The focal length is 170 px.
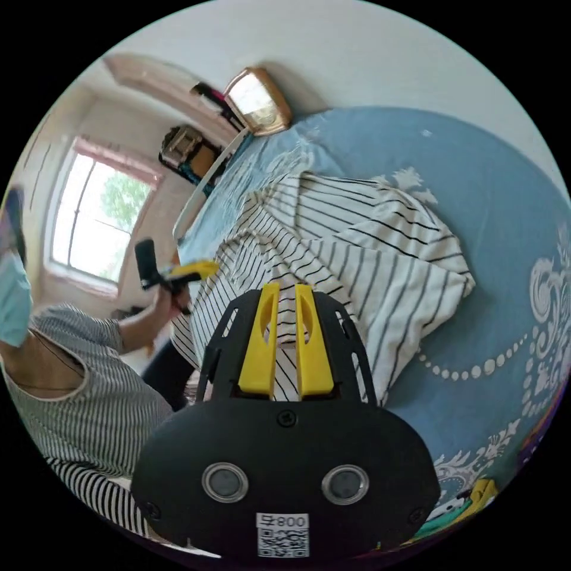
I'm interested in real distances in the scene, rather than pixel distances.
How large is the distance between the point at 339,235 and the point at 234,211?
71.3cm

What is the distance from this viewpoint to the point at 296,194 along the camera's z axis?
54.4 cm

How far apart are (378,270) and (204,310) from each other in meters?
0.731

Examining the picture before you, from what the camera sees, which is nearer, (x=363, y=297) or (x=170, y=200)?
(x=363, y=297)

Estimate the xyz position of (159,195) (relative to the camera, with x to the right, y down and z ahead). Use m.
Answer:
(-3.226, -2.368, 3.030)

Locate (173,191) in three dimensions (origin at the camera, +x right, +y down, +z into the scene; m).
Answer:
(-2.897, -2.497, 3.191)

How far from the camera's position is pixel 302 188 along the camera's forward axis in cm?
53.7

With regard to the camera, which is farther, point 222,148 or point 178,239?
point 222,148

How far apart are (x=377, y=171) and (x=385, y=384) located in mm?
537

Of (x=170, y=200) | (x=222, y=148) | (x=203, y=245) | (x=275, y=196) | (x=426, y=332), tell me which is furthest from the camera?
(x=170, y=200)

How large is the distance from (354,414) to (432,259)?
0.354m

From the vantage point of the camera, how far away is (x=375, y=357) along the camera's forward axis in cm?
26.4

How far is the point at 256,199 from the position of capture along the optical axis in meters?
0.709

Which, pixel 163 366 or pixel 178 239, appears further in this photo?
pixel 178 239

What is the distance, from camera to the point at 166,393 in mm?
678

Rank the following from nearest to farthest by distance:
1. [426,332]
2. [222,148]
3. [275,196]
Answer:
[426,332], [275,196], [222,148]

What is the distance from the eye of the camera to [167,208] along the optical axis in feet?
11.031

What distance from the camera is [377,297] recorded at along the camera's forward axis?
0.321 meters

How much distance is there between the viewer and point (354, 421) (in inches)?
1.71

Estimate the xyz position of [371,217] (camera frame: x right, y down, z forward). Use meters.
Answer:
(0.209, -0.183, 0.364)

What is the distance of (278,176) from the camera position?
2.260 feet

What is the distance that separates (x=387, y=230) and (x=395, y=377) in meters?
0.299

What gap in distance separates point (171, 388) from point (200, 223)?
1218 millimetres
